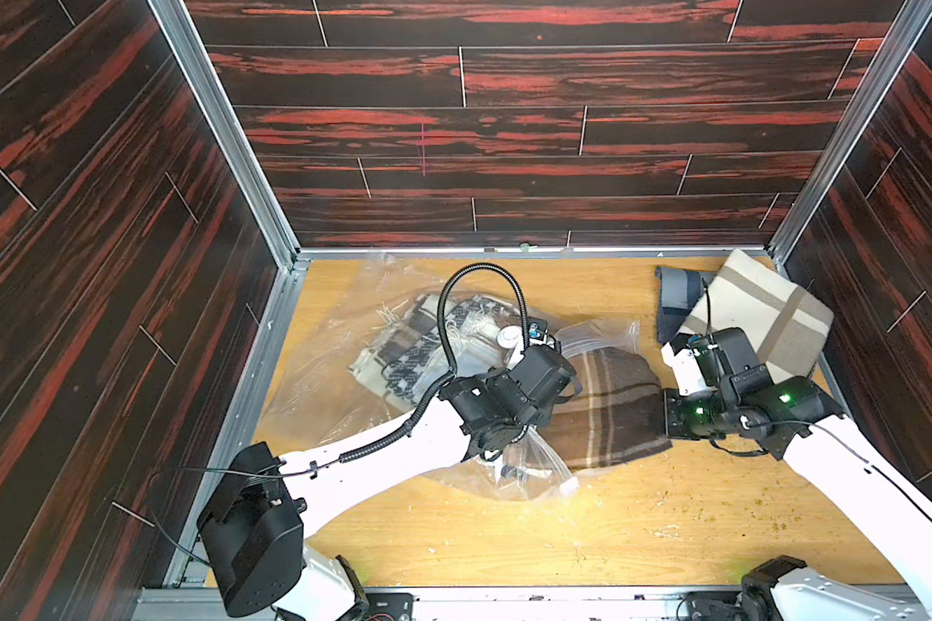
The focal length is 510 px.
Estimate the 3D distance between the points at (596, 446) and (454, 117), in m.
0.642
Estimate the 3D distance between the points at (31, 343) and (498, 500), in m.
0.652
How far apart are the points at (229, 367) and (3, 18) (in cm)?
63.3
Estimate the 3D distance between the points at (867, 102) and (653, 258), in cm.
49.9
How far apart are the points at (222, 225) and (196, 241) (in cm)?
9.7
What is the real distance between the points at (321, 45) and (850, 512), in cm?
97.5
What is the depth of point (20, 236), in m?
0.584
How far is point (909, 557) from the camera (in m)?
0.439
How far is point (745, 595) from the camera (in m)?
0.668
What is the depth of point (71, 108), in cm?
65.4
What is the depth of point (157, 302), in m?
0.815
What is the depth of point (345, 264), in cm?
121.6
